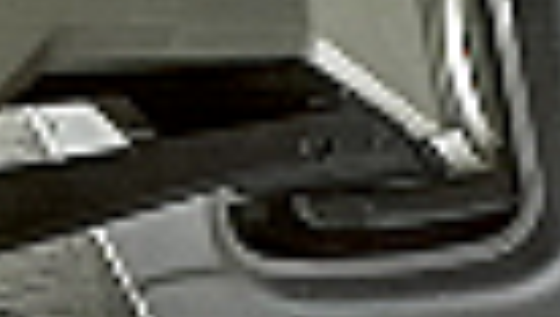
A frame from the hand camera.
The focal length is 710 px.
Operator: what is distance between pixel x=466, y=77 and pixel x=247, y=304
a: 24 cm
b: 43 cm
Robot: a
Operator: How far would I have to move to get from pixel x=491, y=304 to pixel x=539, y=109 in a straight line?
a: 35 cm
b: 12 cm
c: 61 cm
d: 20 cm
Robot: b
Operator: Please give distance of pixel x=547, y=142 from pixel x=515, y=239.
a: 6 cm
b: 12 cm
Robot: a
